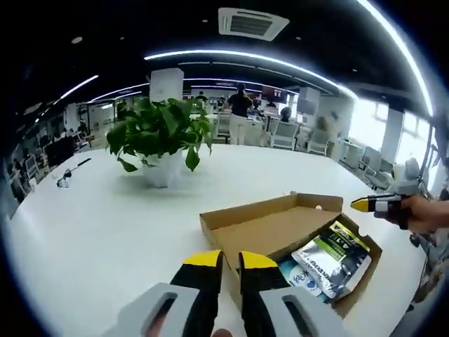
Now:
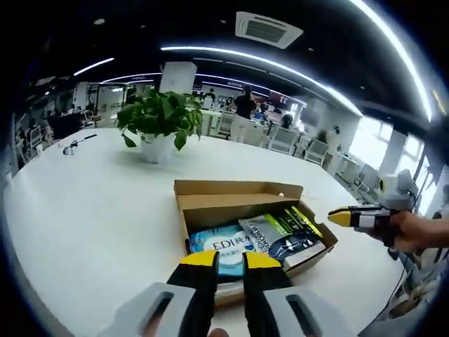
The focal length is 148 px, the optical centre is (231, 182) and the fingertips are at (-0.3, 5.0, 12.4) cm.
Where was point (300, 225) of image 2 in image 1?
[349, 242]
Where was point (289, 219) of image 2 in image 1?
[337, 238]
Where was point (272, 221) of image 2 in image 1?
[324, 246]
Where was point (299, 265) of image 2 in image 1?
[356, 287]
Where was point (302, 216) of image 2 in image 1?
[348, 231]
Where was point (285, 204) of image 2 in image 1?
[330, 222]
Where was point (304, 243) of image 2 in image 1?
[357, 262]
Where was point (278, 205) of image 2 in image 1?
[324, 225]
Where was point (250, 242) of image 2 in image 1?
[310, 277]
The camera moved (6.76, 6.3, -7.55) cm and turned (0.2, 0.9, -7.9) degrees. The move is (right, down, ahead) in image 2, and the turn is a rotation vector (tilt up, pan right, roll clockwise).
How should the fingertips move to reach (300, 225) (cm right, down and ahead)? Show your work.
In image 1: (349, 242)
Lens distortion: too large to triangulate
Depth by eye ≈ 29.5 cm
Right of the camera ≈ 15.5 cm
Down from the camera ≈ 9.4 cm
Offset = (right, down, depth) - fingertips = (15.5, 9.4, 29.5) - (-0.3, 5.0, 12.4) = (15.8, 4.4, 17.1) cm
Is that point where the fingertips would close? no
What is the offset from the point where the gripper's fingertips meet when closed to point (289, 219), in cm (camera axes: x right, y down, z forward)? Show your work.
In image 1: (337, 238)
Lens distortion: too large to triangulate
Depth by eye ≈ 31.1 cm
Right of the camera ≈ 13.2 cm
Down from the camera ≈ 8.3 cm
Offset = (right, down, depth) - fingertips = (13.2, 8.3, 31.1) - (-0.3, 5.0, 12.4) = (13.5, 3.3, 18.7) cm
Is that point where the fingertips would close? no
